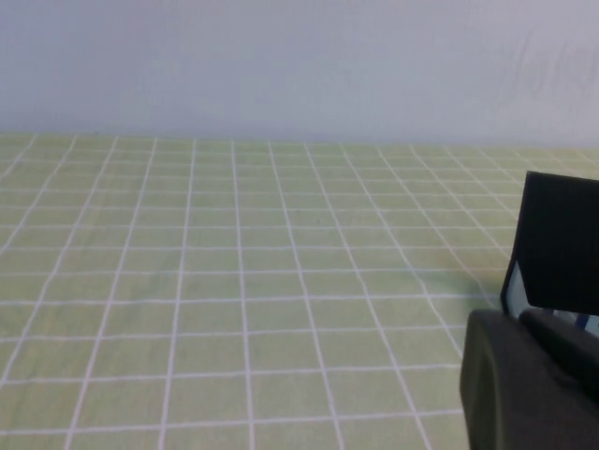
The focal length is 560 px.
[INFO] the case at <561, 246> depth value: 433 mm
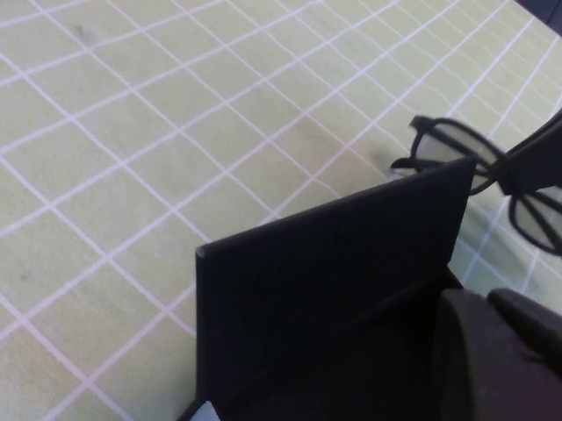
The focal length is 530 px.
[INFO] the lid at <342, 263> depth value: 240 mm
